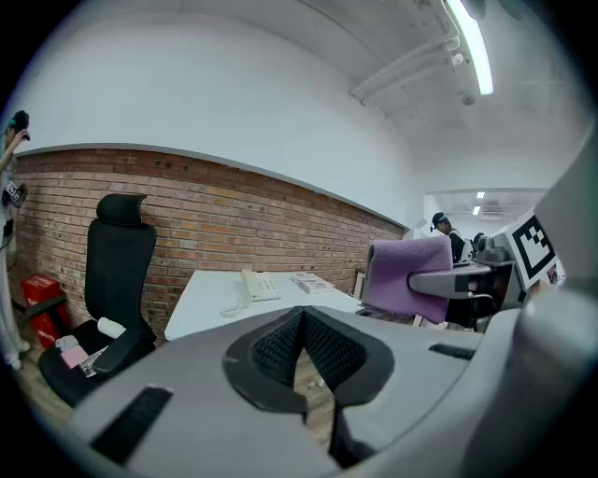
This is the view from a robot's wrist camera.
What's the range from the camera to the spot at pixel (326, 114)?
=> 101.3 centimeters
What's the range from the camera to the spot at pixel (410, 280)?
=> 15.6 centimeters
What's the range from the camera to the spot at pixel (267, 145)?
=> 79.6 centimeters
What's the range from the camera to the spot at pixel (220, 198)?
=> 81.3 centimeters
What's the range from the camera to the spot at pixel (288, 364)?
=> 7.4 centimeters
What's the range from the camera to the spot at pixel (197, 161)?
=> 70.8 centimeters
